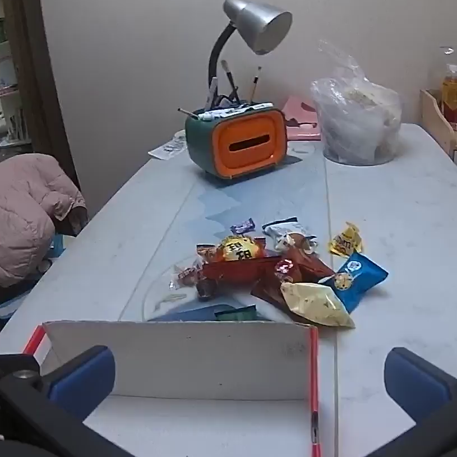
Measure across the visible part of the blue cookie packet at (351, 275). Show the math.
True size: about 4.6 cm
Edge pixels: (342, 266), (366, 290)
Size in the image = sqrt((366 - 342)^2 + (290 - 266)^2) = 34 px
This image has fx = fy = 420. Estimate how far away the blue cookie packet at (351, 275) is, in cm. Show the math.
Distance = focal length * true size / size in the image = 420 * 4.6 / 34 = 56.8 cm
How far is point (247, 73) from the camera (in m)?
1.247
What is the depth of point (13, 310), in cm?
104.2
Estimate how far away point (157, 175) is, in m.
0.986
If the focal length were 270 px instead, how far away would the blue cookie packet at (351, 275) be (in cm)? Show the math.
Distance = focal length * true size / size in the image = 270 * 4.6 / 34 = 36.5 cm
